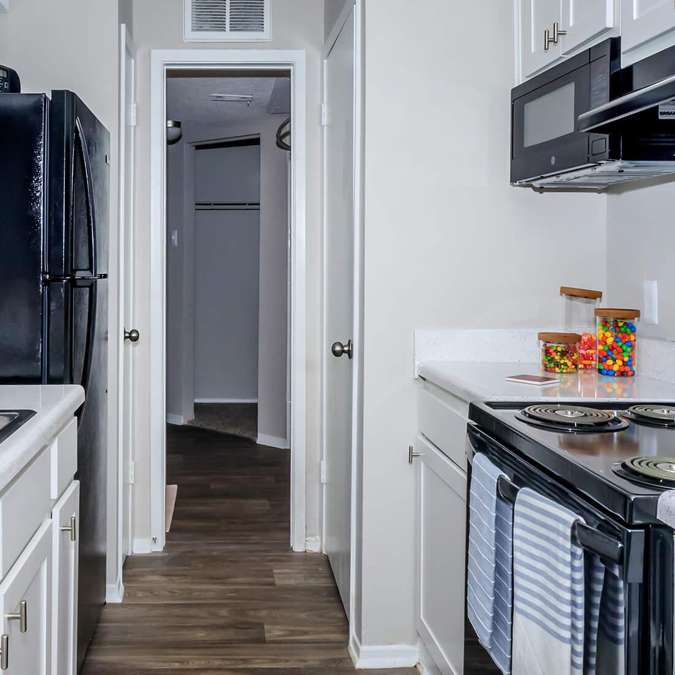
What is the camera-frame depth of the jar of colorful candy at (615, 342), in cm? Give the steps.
Edge pixels: (618, 308), (615, 376)
Real size across the view ≈ 19.2 cm
Size in pixels = √((618 - 615)² + (376 - 308)²) = 68 px
Focal length ≈ 890 px
Distance from the camera = focal length · real size / size in pixels = 890 · 19.2 / 68 = 251.3 cm
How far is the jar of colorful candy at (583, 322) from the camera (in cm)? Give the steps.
Edge pixels: (585, 288), (579, 369)
Real size across the view ≈ 25.4 cm
Size in pixels = √((585 - 579)² + (369 - 288)²) = 81 px
Distance from the camera = focal length · real size / size in pixels = 890 · 25.4 / 81 = 279.1 cm
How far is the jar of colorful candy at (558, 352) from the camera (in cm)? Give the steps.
Edge pixels: (537, 337), (580, 337)
Real size across the view ≈ 12.3 cm
Size in pixels = 580 - 537 = 43 px
Distance from the camera = focal length · real size / size in pixels = 890 · 12.3 / 43 = 254.6 cm
